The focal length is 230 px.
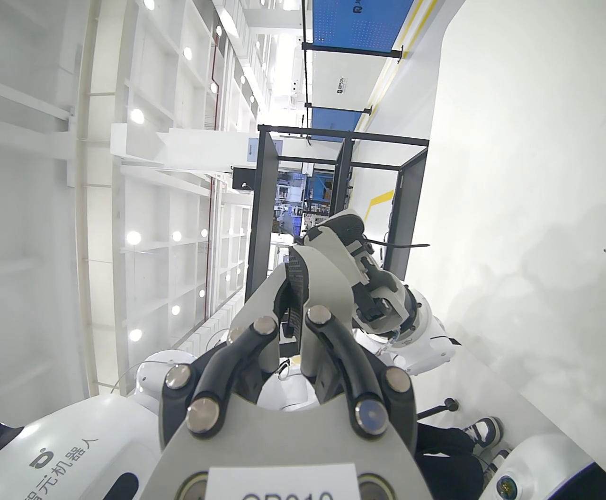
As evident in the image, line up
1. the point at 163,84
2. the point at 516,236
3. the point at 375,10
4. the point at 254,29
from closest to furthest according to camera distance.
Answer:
1. the point at 516,236
2. the point at 375,10
3. the point at 163,84
4. the point at 254,29

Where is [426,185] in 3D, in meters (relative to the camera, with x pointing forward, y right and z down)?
(0.480, 0.276, -0.136)

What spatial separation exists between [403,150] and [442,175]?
200.7cm

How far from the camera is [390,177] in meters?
2.538

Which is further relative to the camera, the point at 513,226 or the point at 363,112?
the point at 363,112

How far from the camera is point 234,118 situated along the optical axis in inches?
182.26

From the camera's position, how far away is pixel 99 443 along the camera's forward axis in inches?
8.36

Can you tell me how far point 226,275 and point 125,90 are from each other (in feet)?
12.818

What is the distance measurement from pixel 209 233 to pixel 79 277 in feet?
7.873

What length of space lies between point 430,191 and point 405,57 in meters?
2.881

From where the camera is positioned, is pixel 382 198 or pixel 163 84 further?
pixel 163 84

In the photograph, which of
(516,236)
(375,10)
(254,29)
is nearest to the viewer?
(516,236)

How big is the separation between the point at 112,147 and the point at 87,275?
1569mm

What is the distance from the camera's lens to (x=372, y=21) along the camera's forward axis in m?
2.076

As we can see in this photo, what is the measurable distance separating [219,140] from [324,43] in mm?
1766

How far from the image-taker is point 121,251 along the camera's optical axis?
2.945 metres

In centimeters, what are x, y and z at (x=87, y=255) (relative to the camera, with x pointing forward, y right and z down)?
(265.2, -255.9, 8.0)

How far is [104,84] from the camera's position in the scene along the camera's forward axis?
7.851 ft

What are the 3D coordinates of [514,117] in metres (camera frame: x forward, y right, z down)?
(0.263, 0.277, -0.169)

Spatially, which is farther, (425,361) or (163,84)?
(163,84)

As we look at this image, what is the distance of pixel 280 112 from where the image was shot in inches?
204.87

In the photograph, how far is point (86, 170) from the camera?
252.6 centimetres

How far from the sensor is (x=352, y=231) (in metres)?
0.158
